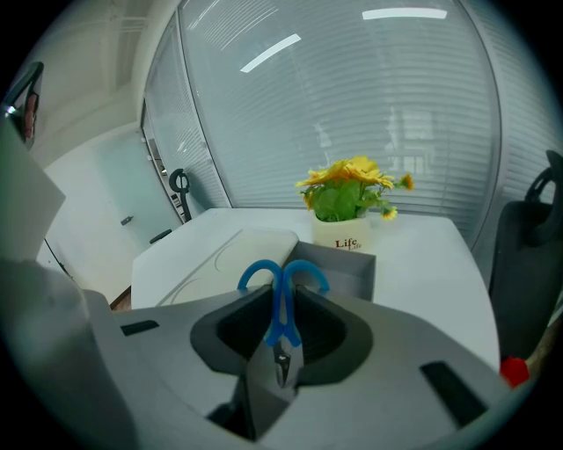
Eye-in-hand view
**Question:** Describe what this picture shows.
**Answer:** A gripper holds blue-handled scissors over a white table with a grey box, a white lid-like panel and a pot of yellow flowers, in front of a glass partition with blinds.

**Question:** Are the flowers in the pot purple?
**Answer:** No, they are yellow.

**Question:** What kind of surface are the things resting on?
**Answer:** A white tabletop.

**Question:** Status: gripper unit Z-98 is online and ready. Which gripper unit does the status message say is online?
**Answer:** The status message says unit Z-98 is online.

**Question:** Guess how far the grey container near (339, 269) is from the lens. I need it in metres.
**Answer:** The camera is 0.211 meters from the grey container near (339, 269).

